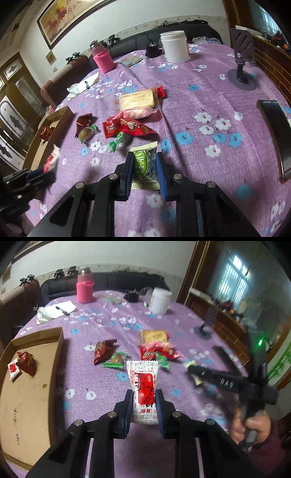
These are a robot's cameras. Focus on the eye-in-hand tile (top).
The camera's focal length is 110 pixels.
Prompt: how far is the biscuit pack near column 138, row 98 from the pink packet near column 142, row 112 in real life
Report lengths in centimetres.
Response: 4.2 cm

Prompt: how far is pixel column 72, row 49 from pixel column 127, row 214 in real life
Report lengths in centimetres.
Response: 233.1 cm

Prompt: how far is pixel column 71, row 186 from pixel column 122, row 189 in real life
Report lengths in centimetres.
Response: 16.8 cm

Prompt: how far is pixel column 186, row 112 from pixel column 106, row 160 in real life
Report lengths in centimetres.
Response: 15.8 cm

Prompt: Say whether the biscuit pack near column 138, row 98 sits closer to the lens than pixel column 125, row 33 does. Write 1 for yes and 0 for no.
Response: 1

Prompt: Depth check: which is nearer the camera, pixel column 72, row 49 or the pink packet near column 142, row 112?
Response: the pink packet near column 142, row 112

